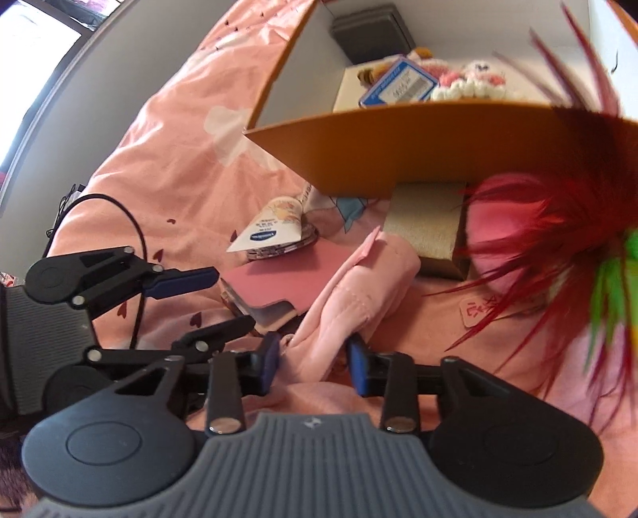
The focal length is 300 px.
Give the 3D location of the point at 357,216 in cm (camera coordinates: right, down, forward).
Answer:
(4.0, -4.9, 27.6)

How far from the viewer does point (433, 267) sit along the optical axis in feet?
0.638

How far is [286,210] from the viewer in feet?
0.889

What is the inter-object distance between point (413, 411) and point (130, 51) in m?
1.745

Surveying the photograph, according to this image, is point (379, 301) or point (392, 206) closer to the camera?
point (379, 301)

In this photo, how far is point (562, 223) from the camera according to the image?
0.332 feet

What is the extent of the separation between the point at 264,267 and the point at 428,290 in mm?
135

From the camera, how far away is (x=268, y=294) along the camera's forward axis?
22.9cm

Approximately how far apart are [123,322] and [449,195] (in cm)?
26.9

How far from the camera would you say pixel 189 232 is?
294 mm

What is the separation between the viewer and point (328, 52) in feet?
0.869

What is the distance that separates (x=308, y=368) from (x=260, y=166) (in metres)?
0.261

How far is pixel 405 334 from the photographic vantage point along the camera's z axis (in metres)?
0.205

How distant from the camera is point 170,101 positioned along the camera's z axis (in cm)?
35.2

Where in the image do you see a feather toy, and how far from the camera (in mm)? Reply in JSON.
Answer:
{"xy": [558, 224], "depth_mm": 103}

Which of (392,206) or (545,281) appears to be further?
(392,206)

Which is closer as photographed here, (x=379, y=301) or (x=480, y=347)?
(x=379, y=301)

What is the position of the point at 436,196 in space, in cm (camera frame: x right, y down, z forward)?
(8.4, -5.0, 19.2)
